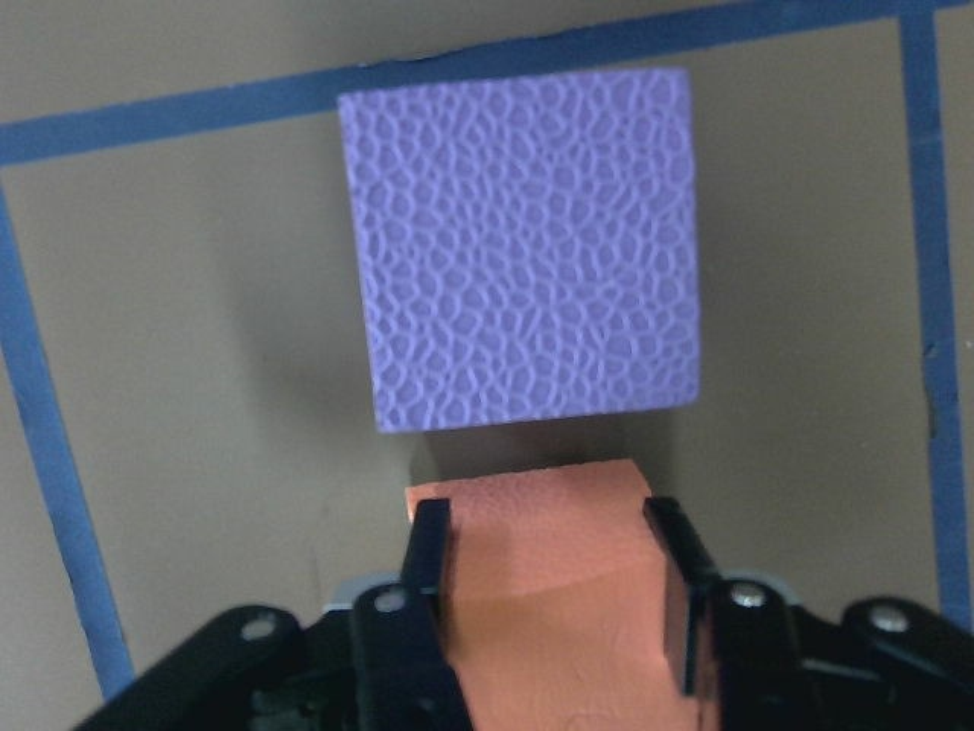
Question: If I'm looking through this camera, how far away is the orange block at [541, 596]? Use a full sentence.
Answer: The distance between the lens and the orange block at [541, 596] is 0.132 m.

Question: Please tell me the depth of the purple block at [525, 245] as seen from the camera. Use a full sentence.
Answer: Judging by eye, the purple block at [525, 245] is 0.123 m from the camera.

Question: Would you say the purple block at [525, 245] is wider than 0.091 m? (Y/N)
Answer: N.

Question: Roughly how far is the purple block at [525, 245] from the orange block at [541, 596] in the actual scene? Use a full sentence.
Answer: A string stretched from the purple block at [525, 245] to the orange block at [541, 596] would measure 0.064 m.

